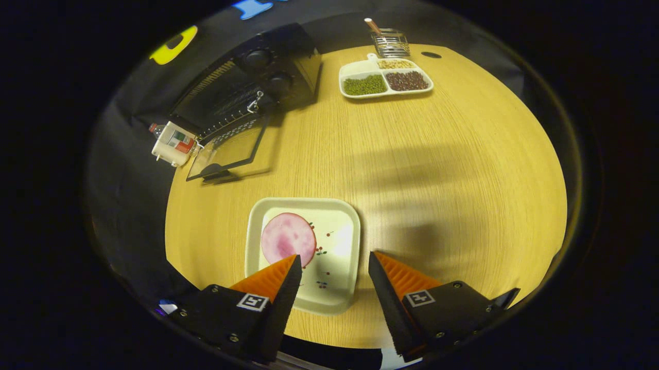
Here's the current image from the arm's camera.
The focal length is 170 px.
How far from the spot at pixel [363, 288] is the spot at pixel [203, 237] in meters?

0.33

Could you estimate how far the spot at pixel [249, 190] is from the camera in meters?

0.24

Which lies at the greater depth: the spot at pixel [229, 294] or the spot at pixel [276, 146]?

spot at pixel [276, 146]

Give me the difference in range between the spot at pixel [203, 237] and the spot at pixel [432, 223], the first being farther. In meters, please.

0.12

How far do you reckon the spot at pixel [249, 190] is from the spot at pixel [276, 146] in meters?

0.09

